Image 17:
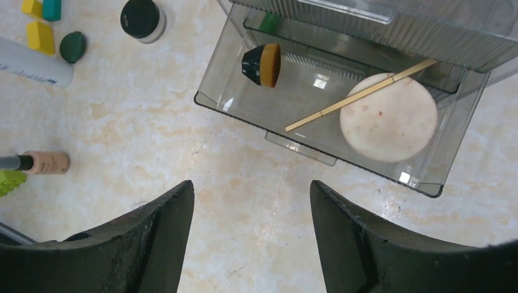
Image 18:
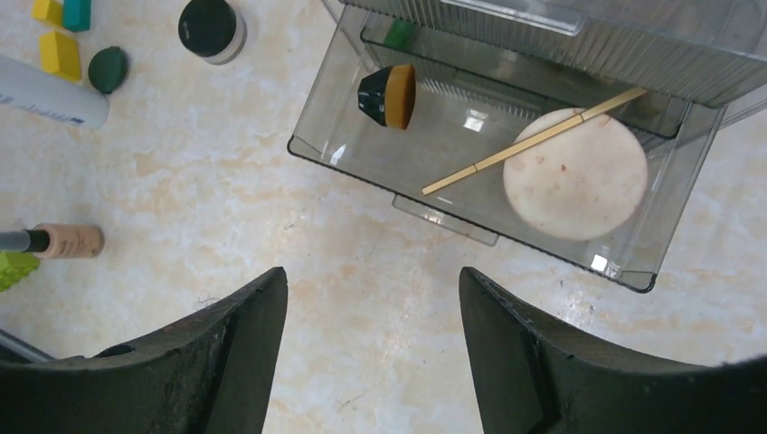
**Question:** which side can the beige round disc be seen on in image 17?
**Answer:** right

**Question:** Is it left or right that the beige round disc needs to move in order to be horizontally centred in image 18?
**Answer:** left

